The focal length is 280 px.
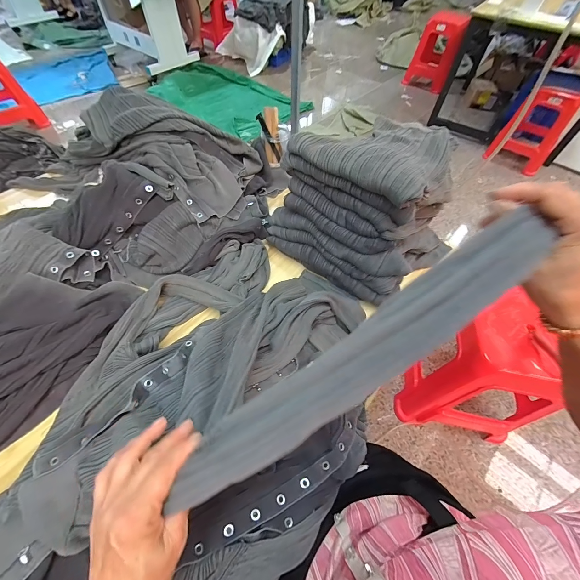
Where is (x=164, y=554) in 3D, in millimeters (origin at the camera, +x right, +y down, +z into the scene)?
(-98, 207, 217)

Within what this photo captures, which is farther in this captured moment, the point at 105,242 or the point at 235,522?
the point at 105,242

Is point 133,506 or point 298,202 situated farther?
point 298,202

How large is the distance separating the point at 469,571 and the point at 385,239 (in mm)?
394

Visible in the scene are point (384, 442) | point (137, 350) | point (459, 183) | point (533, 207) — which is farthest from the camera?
point (459, 183)

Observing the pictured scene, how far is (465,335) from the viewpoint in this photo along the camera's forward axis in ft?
2.66

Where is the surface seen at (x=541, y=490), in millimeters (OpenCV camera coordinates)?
(872, 695, 962)

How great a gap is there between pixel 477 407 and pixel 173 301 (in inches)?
48.18

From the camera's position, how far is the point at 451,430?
3.496 ft

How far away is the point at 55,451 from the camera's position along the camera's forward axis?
1.136ft

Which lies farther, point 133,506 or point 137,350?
point 137,350

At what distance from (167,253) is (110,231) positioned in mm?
112

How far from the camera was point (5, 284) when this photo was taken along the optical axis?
442 millimetres

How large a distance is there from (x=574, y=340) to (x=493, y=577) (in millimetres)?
201

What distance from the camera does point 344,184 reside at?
1.499 feet

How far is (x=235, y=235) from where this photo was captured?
580 mm

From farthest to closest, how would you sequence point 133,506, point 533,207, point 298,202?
point 298,202, point 533,207, point 133,506

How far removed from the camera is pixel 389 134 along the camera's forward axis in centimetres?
51.1

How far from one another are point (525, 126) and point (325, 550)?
278.4 centimetres

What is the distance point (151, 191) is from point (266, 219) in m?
0.25

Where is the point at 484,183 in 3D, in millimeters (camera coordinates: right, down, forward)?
(1357, -745, 1935)

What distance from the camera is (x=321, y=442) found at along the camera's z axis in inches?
15.32

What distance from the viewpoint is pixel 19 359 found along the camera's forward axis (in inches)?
16.35
